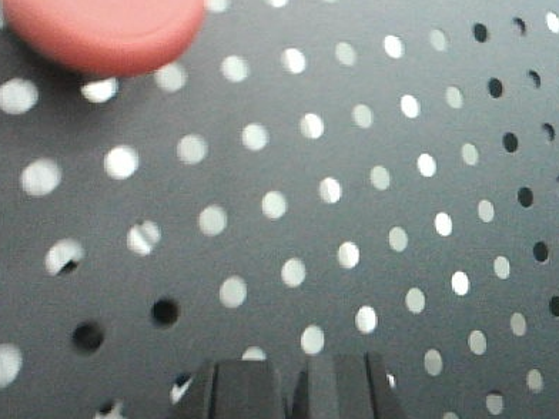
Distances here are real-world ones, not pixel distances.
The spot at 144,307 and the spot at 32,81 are 49 millimetres apart.
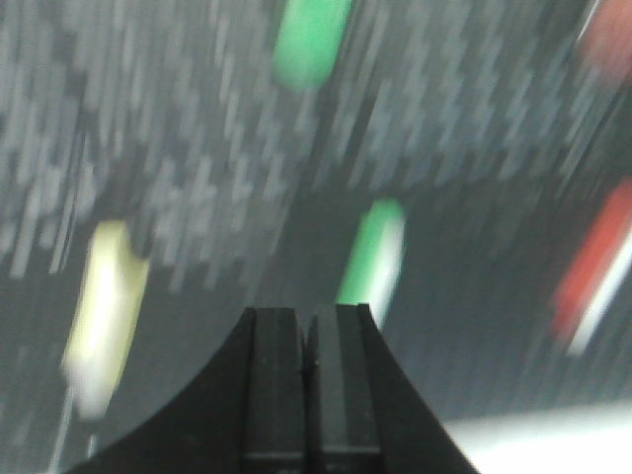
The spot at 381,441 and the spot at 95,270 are 199 millimetres apart.
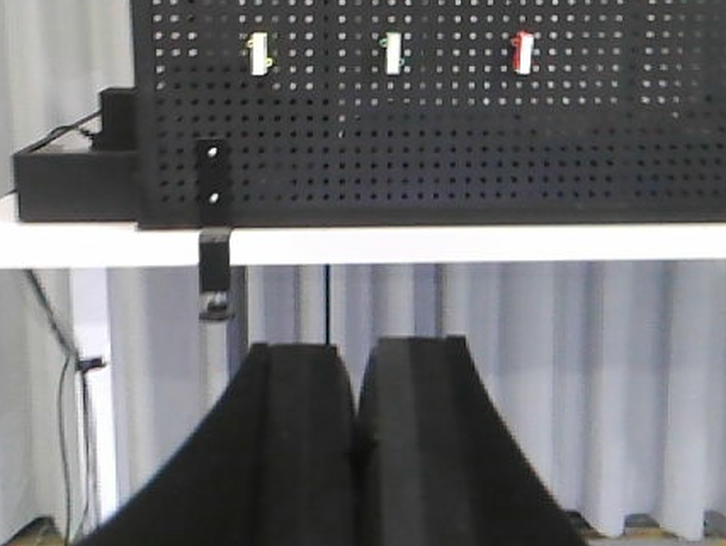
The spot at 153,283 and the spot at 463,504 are 1551 millimetres apart.
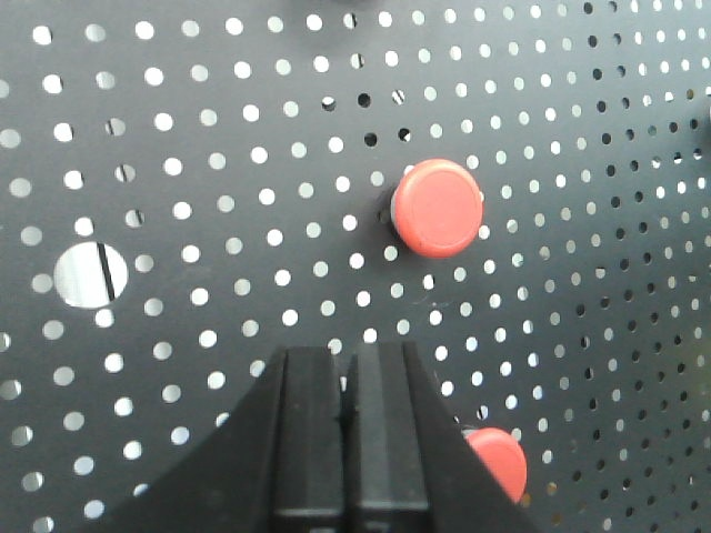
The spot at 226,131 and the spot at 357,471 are 154 millimetres apart.
